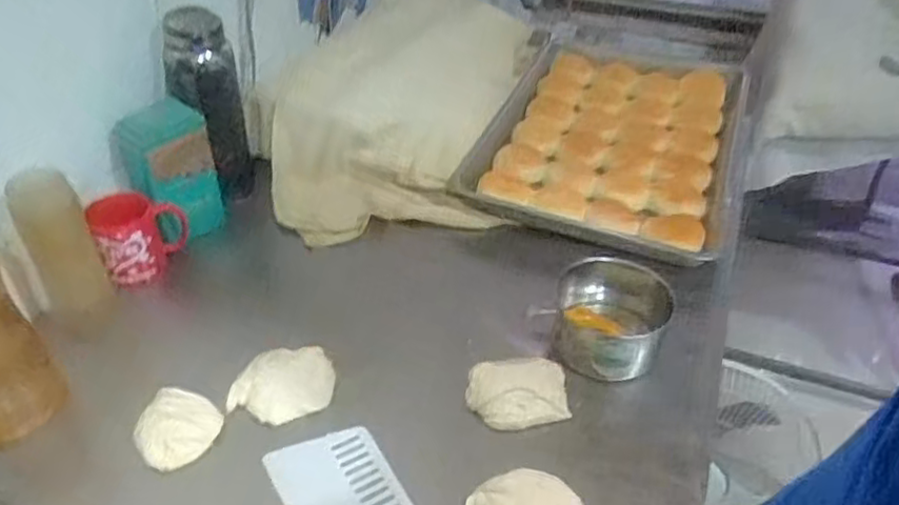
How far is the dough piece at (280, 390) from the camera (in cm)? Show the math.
Edge pixels: (225, 406), (334, 367)
True span ≈ 12.1 cm
Span in pixels = √((334 − 225)² + (406 − 367)²) = 116 px
Focal length ≈ 700 px
Distance from the camera = focal length × true span ÷ span in pixels = 700 × 12.1 ÷ 116 = 73.0 cm
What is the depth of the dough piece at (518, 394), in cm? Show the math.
Edge pixels: (464, 395), (567, 395)
True span ≈ 10.8 cm
Span in pixels = 567 − 464 = 103 px
Distance from the camera = focal length × true span ÷ span in pixels = 700 × 10.8 ÷ 103 = 73.4 cm
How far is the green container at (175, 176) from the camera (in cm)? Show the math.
Edge pixels: (145, 106), (203, 236)
True span ≈ 18.2 cm
Span in pixels = √((203 − 145)² + (236 − 106)²) = 142 px
Distance from the camera = focal length × true span ÷ span in pixels = 700 × 18.2 ÷ 142 = 89.7 cm
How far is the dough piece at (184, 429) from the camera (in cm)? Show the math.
Edge pixels: (202, 394), (149, 466)
True span ≈ 8.7 cm
Span in pixels = √((202 − 149)² + (466 − 394)²) = 89 px
Distance from the camera = focal length × true span ÷ span in pixels = 700 × 8.7 ÷ 89 = 68.4 cm
